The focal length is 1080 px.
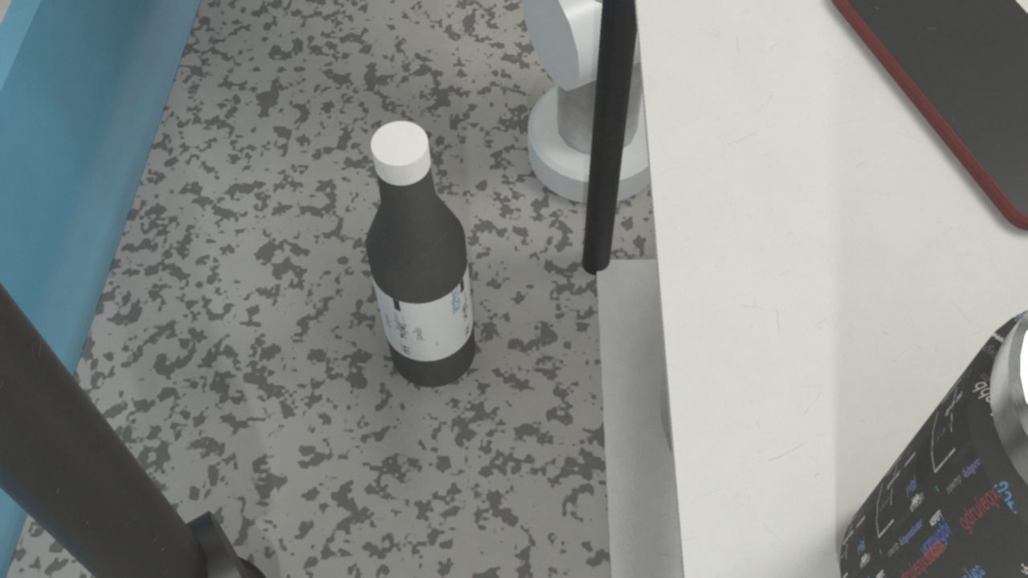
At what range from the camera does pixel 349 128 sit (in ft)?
2.854

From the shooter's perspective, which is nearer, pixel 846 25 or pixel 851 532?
pixel 851 532

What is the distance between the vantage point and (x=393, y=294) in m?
0.647

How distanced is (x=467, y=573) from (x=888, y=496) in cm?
41.4

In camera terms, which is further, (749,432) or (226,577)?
(226,577)

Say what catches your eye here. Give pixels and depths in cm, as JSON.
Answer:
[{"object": "bottle", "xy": [418, 263], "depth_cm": 62.2}]

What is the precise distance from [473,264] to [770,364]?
0.421 m

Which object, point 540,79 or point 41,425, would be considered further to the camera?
point 540,79

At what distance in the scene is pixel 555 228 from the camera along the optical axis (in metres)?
0.817

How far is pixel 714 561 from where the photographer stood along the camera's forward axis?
0.364 meters

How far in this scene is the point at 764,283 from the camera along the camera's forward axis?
1.378ft

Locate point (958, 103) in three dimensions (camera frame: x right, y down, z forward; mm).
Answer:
(188, -78, 455)

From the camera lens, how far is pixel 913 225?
0.433m

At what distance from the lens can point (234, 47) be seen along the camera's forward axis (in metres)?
0.918

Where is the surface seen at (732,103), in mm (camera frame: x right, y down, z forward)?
(95, -80, 467)

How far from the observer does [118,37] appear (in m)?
0.857

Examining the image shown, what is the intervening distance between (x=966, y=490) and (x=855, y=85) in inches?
10.22

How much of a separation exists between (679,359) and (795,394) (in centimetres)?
4.4
